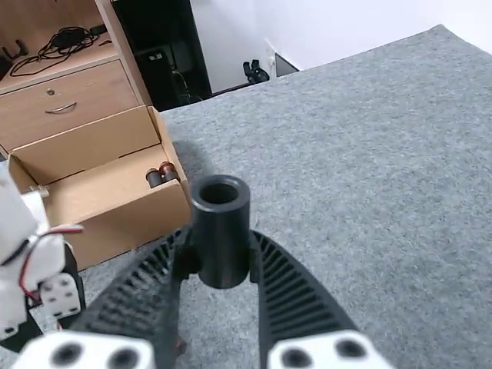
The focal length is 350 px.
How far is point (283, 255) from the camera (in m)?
0.112
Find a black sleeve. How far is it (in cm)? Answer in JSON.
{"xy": [221, 226], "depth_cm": 11.3}
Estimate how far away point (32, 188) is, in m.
0.467
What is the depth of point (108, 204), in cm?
44.4
